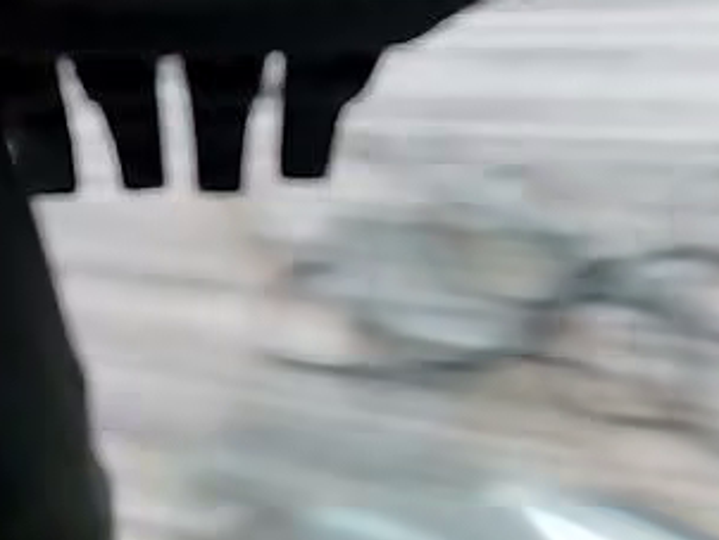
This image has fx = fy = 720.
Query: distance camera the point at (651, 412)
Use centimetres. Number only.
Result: 57.3
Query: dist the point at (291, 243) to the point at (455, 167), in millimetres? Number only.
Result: 152
